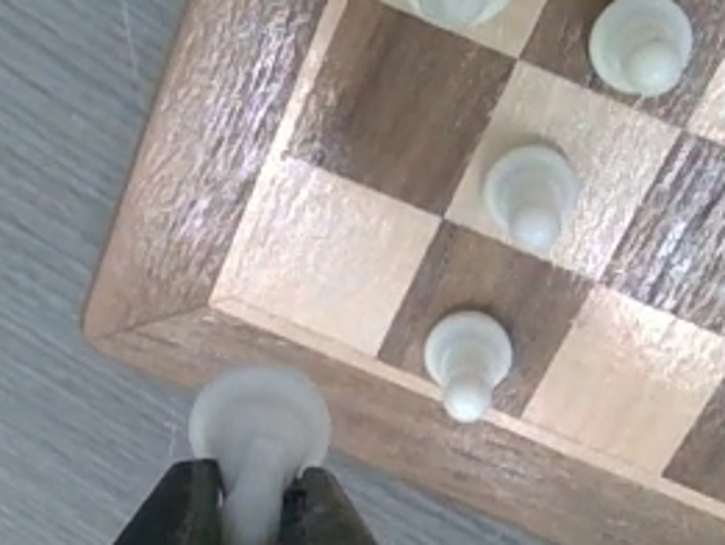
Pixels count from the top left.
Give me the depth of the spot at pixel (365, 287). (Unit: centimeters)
about 22.2 centimeters
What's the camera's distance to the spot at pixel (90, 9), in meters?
about 0.231 meters
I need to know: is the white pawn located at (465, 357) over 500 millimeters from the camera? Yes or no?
no
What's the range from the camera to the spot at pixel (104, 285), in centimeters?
about 22.7 centimeters
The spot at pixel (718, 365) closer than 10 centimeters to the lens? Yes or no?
no
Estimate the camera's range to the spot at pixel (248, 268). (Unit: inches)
about 8.8 inches
